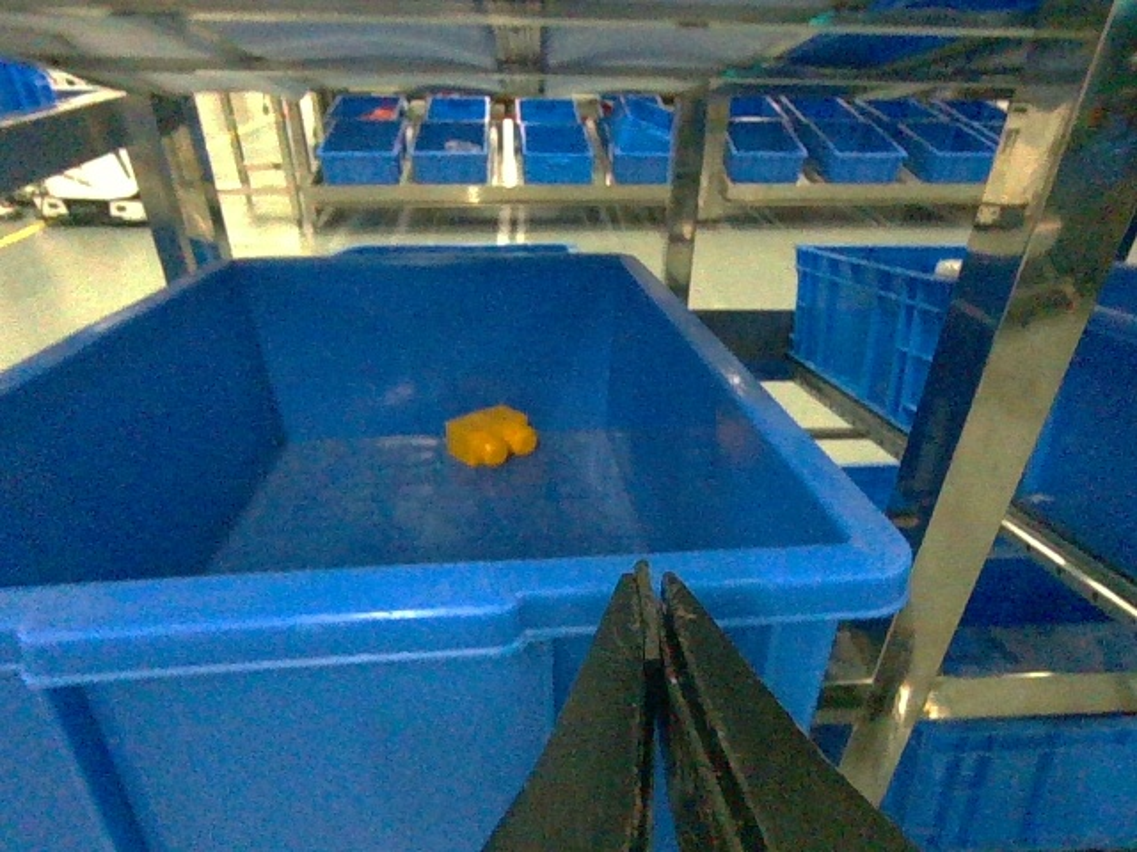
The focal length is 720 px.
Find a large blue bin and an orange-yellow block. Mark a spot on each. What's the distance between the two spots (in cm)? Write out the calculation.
Large blue bin: at (294, 631), depth ≈ 17.7 cm
Orange-yellow block: at (487, 435), depth ≈ 60.9 cm
Difference in the image plane ≈ 5.3 cm
Depth difference = 60.9 − 17.7 = 43.2 cm
Straight-line distance = √(difference in the image plane² + depth difference²) = √(5.3² + 43.2²) = 43.5 cm
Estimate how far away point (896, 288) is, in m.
0.770
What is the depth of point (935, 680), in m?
0.416
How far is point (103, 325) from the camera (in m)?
0.412
